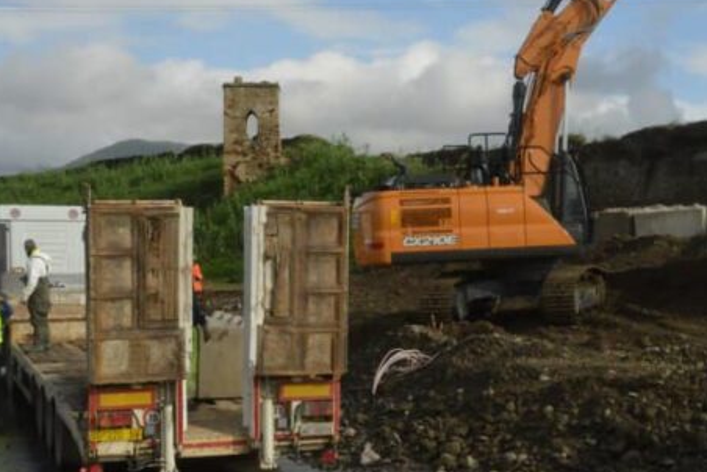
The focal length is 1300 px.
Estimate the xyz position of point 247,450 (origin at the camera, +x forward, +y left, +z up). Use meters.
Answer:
(10.42, 0.85, -1.73)

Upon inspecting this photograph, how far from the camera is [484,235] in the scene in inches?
684

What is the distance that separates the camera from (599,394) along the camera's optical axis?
12.1 m

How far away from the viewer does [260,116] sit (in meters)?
47.5

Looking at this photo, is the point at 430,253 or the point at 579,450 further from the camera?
the point at 430,253

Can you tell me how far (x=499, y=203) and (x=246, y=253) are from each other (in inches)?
304

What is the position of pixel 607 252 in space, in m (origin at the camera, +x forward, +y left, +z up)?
(24.30, -4.78, -0.31)

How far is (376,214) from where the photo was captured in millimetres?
17199

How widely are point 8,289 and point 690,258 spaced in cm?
1081

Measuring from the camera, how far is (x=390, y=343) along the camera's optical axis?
17698mm

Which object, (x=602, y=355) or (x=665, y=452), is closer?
(x=665, y=452)

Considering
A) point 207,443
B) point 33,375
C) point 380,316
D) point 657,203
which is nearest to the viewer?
point 207,443

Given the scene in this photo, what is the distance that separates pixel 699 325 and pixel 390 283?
8.08 meters

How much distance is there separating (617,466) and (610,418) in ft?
2.83

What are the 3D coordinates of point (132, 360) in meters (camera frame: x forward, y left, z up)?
(9.92, 1.68, -0.95)

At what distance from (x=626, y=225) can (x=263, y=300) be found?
16.5m

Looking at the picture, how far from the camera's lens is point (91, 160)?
76.7 meters

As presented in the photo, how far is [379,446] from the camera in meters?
12.6

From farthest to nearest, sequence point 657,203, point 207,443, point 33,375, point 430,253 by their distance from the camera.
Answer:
point 657,203
point 430,253
point 33,375
point 207,443

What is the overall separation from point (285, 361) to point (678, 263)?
39.3 feet

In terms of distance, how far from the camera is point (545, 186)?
18.5 metres

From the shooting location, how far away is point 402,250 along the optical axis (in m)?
17.2
